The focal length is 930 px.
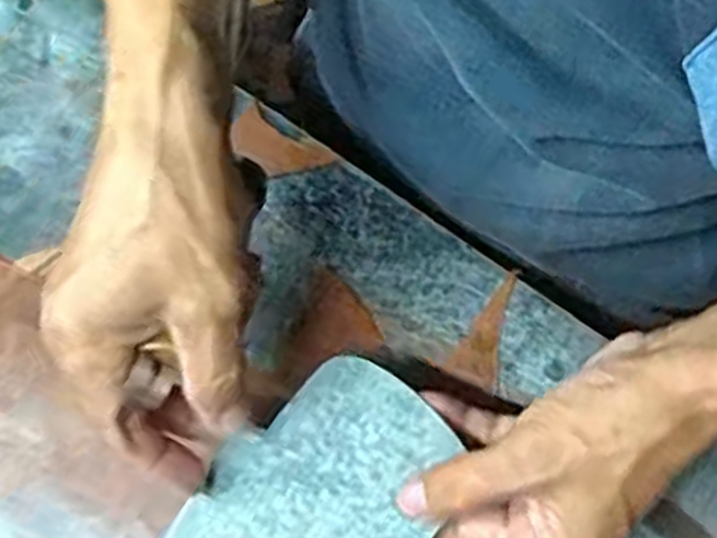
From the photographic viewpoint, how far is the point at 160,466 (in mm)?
375

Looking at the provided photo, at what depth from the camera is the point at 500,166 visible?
368mm

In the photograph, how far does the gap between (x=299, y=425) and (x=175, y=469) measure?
0.159 feet

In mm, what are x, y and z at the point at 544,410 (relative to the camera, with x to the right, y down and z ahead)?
(66, 50, 320)

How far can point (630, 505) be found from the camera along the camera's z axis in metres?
0.312

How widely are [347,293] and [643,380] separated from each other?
0.174 meters

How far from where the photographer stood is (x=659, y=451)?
12.04 inches

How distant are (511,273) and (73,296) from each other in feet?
0.626

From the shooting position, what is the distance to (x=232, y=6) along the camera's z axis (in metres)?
0.366

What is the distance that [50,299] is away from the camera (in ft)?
1.131

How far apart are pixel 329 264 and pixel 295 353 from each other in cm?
4.5

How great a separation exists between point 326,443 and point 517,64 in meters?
0.170

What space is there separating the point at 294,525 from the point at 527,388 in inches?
4.69

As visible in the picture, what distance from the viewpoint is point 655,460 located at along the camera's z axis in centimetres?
30.7

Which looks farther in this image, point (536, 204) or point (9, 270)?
point (9, 270)

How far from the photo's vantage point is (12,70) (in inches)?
20.21

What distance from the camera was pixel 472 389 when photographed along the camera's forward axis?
0.417 metres

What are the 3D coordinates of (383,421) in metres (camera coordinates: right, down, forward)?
(0.012, 0.061, 0.375)

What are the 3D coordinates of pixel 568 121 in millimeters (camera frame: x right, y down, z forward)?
(71, -50, 305)
